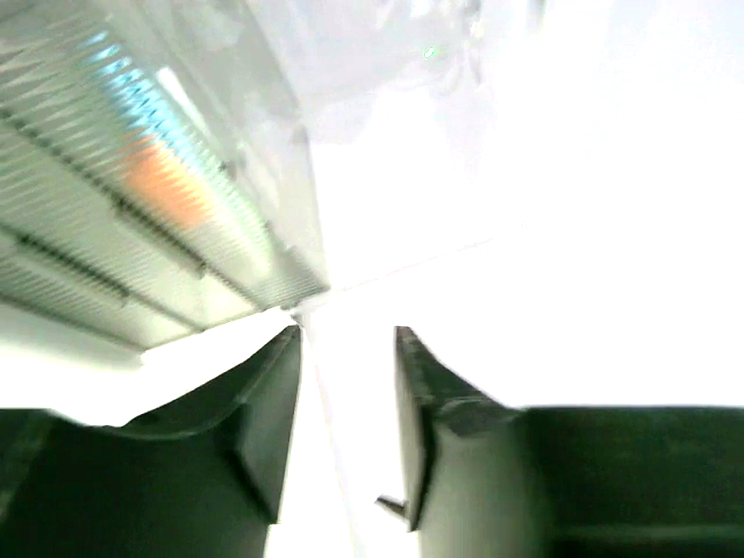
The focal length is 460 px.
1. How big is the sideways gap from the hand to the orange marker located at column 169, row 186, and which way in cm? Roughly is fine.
left 8
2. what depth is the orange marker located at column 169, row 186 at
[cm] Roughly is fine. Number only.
20
